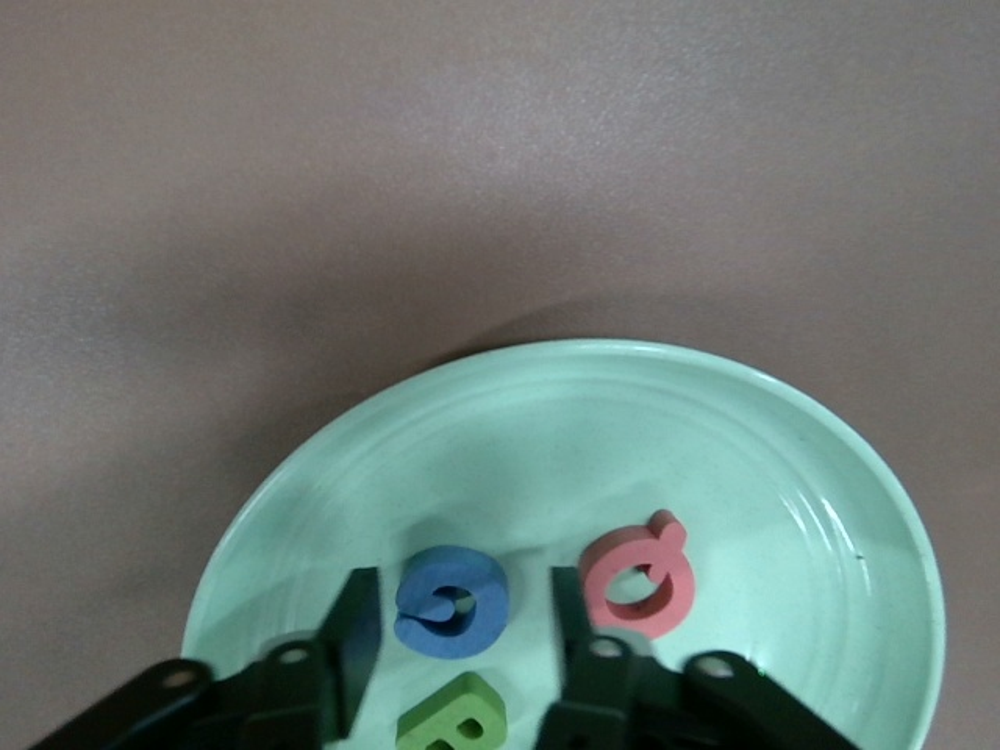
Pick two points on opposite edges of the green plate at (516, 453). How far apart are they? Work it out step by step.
Physical span ≈ 17.0 cm
Edge pixels: (219, 544), (928, 544)
Span in the image = 928 - 219 = 709 px
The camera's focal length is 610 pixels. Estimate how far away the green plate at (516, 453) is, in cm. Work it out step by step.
Depth = focal length × physical span / span in the image = 610 × 17.0 / 709 = 14.6 cm
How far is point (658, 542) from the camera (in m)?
0.166
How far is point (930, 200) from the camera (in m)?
0.154
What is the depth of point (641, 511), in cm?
16.9
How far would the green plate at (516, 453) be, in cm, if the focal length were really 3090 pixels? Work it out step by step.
Depth = focal length × physical span / span in the image = 3090 × 17.0 / 709 = 74.1 cm
